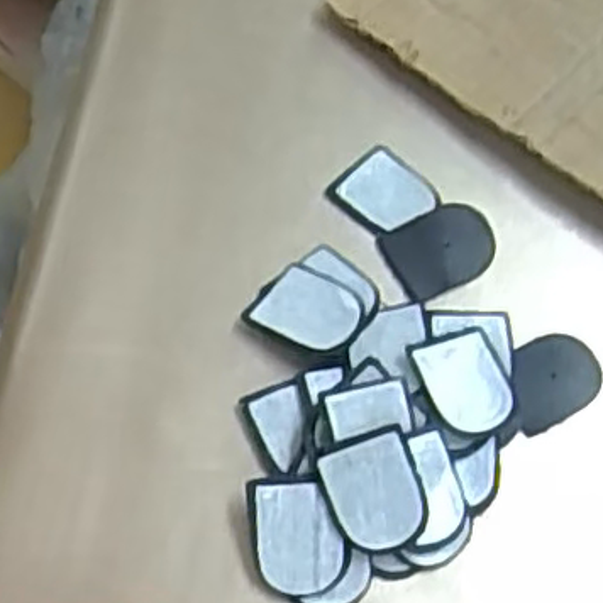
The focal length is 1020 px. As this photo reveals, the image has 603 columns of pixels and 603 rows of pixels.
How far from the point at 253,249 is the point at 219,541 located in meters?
0.096

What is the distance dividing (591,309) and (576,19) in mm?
115

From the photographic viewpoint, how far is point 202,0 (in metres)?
0.374

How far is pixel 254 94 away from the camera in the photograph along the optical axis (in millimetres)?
365

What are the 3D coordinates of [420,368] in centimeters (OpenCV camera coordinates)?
(3.5, 2.0, 30.1)

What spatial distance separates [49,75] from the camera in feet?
3.089

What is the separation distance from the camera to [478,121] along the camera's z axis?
351mm

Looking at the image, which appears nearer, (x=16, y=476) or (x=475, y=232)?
(x=16, y=476)

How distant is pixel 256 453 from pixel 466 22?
0.579 feet

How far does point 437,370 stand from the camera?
30.1 centimetres

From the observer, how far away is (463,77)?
1.171 feet

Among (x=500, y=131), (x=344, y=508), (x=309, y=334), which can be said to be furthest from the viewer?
(x=500, y=131)

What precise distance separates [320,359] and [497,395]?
54 mm

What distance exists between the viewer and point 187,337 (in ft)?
1.052

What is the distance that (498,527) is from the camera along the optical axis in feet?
0.966

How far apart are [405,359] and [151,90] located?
0.128 m

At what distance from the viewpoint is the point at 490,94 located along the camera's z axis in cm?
35.3

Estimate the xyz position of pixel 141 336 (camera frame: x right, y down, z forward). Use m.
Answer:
(-0.049, 0.011, 0.321)

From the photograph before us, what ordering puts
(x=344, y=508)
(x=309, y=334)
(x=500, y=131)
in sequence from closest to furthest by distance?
(x=344, y=508), (x=309, y=334), (x=500, y=131)

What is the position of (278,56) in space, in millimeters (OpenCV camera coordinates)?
(-7, -85, 372)

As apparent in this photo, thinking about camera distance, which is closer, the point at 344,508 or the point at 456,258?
the point at 344,508

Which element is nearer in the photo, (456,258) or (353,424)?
(353,424)

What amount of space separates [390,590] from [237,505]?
1.99 inches
